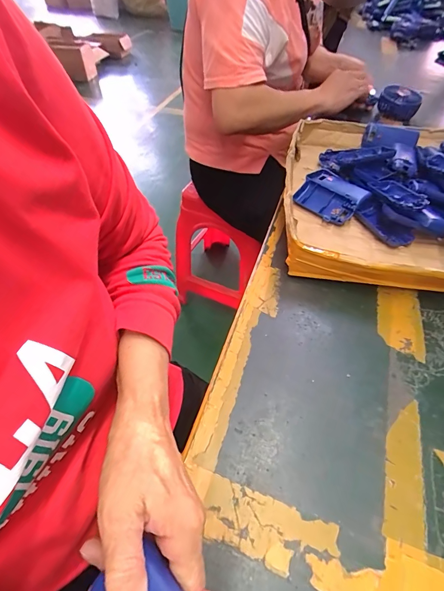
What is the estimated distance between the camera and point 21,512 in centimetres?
24.3

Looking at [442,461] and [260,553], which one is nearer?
[260,553]

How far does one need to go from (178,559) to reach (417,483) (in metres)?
0.209

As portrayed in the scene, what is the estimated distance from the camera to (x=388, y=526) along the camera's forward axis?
265mm

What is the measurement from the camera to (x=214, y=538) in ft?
0.855

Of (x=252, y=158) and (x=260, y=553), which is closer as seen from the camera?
(x=260, y=553)

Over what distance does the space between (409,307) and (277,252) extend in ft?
0.576

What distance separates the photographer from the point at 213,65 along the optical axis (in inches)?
23.55

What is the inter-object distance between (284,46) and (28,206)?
2.048 ft

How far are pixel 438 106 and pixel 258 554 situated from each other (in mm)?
937

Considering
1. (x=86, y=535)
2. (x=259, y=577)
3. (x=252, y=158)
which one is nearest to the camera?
(x=259, y=577)

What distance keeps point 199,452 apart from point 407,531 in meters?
0.176

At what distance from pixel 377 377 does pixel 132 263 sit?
0.271 meters

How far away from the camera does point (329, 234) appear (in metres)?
0.484

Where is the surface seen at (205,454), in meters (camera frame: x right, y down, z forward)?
(-0.014, 0.142, 0.300)

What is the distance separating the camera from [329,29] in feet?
3.810

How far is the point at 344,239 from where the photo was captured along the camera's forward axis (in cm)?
47.7

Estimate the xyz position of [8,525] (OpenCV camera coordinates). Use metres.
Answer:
(-0.152, 0.163, 0.238)

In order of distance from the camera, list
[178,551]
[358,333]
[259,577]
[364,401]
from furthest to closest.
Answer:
[358,333] → [364,401] → [259,577] → [178,551]

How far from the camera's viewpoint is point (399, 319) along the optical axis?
395mm

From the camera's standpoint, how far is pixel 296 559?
253 millimetres

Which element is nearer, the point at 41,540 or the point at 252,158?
the point at 41,540

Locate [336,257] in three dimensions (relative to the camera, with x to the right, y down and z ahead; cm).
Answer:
(13.2, -4.4, 38.8)
